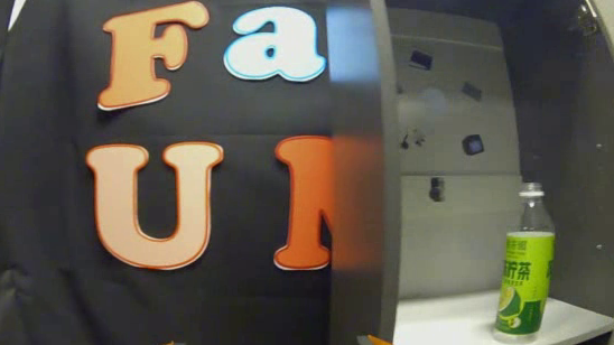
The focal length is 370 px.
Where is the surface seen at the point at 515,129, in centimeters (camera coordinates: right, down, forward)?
(42.3, -10.0, 63.2)

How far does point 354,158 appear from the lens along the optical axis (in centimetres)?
42.4

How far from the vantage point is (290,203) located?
2.332 ft

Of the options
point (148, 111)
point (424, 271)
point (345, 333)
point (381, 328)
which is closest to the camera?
point (381, 328)

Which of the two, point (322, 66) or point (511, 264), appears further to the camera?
point (322, 66)

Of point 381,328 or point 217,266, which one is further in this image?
point 217,266

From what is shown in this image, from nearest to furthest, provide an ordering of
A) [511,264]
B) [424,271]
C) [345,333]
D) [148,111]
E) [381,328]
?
[381,328] < [511,264] < [345,333] < [424,271] < [148,111]

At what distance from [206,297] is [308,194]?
1.081ft

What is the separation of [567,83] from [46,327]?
3.952ft

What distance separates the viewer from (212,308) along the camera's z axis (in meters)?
0.693

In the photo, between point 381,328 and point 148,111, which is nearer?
point 381,328

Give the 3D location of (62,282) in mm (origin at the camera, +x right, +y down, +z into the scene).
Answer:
(-574, 298, 667)

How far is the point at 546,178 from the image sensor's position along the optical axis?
0.537m

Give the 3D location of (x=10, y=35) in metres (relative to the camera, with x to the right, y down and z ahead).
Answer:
(-0.766, -0.427, 0.635)

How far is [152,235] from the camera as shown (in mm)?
699

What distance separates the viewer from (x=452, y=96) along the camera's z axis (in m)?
0.630

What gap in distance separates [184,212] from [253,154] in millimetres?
199

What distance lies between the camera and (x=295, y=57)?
2.495 ft

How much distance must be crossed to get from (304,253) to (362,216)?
0.353 meters

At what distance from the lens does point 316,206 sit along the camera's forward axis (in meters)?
0.703

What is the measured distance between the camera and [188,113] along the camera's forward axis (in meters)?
0.721

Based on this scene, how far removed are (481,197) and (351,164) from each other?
32.4 cm

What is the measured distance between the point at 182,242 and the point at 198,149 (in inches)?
8.80
